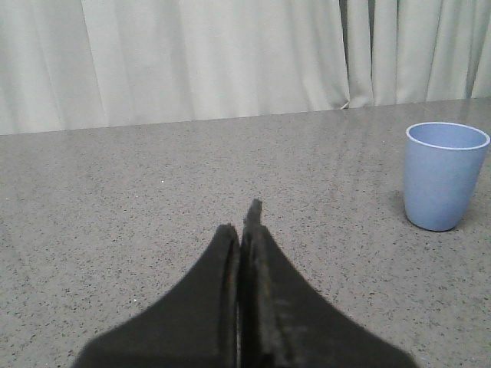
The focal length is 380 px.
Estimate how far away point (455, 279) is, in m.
0.353
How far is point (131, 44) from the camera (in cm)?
73.6
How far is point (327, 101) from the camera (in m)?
0.840
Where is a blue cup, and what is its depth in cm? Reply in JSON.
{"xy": [445, 176], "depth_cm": 38.3}
